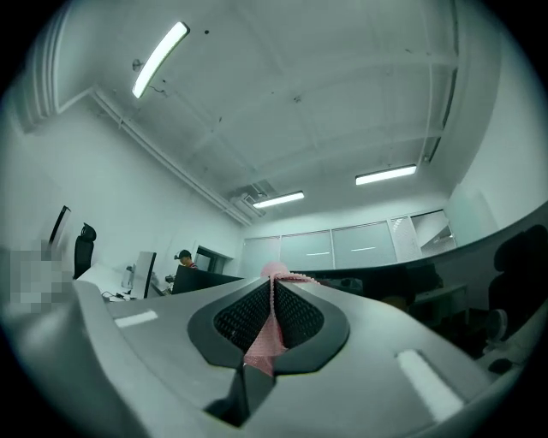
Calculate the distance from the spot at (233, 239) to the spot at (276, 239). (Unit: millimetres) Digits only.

1306

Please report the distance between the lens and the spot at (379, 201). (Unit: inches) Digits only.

91.0

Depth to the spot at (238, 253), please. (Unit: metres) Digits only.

3.467

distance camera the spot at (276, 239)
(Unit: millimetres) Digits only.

3142

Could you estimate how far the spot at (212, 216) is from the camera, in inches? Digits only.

123.8

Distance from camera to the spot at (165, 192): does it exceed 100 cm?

Yes

